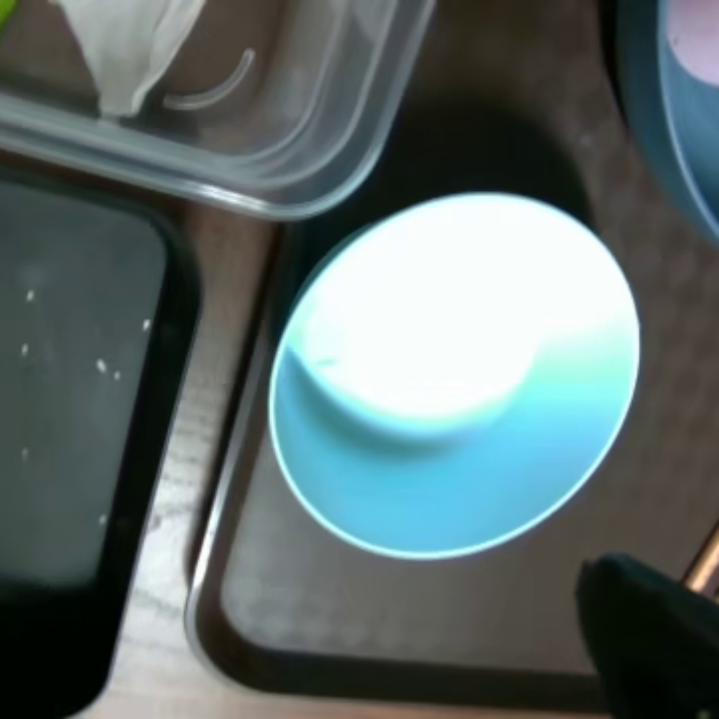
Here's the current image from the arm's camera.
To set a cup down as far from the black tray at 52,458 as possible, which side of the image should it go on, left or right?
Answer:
right
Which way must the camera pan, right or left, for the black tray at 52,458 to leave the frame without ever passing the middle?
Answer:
right
